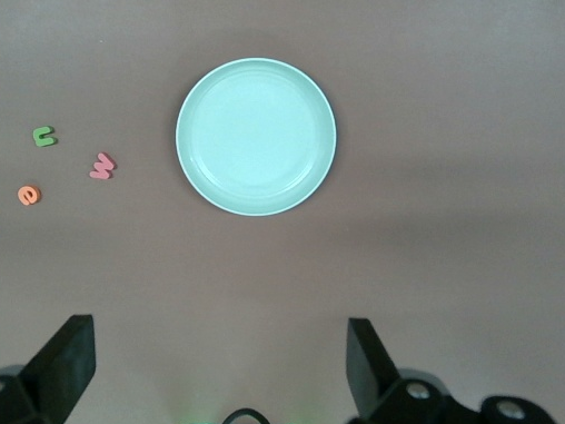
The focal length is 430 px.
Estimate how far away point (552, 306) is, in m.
0.613
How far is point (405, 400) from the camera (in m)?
0.101
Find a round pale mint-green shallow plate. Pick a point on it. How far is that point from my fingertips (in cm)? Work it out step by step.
Where the fingertips would meet: at (224, 327), depth ≈ 16.4 cm
Round pale mint-green shallow plate: at (256, 130), depth ≈ 55.3 cm
Forward = object depth − fingertip depth = 55.3 − 16.4 = 38.9 cm
Right of the fingertips ≈ 1.5 cm
Down from the fingertips ≈ -11.1 cm
Distance = √(forward² + right² + down²) = √(38.9² + 1.5² + (-11.1)²) = 40.5 cm
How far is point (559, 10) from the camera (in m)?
0.520
